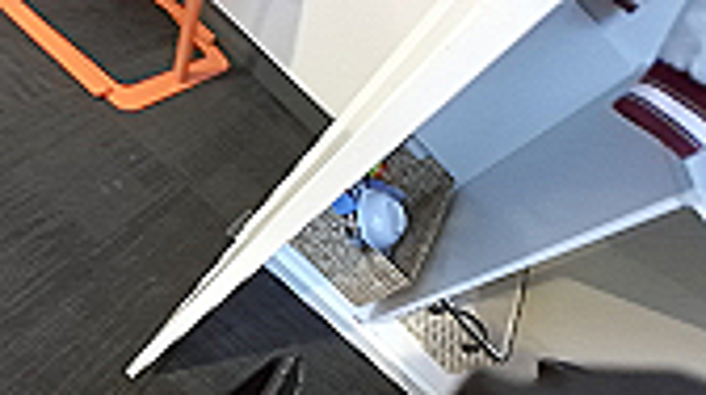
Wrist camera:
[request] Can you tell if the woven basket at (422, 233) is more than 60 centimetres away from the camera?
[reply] Yes
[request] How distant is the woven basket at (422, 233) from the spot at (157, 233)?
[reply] 64 centimetres
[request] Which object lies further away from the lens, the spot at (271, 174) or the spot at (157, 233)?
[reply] The spot at (271, 174)
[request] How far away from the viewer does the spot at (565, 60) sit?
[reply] 81 centimetres
